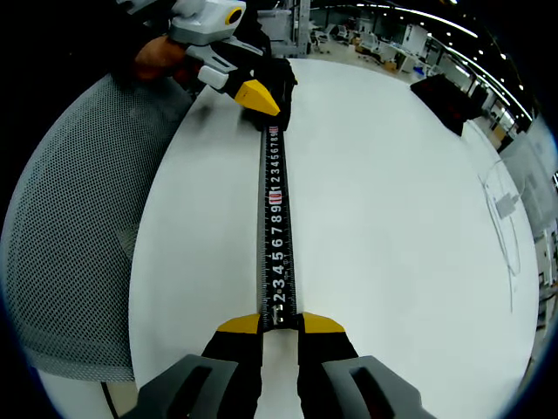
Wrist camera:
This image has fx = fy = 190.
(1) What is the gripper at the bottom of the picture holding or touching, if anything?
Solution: Its yellow-tipped fingers are at the near end of the black measuring tape.
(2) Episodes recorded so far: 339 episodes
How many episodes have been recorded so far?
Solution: 339 episodes
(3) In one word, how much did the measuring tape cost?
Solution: Unknown
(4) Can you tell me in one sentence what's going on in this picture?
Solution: A wide-angle view shows a gripper at the end of a black measuring tape laid along a white table, with another yellow-tipped device at the far end and an office-like space in the background.
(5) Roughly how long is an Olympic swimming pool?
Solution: An Olympic swimming pool is 50 metres long.
(6) What distance is the spot at pixel (242,120) from the camera at?
Solution: around 0.224 m
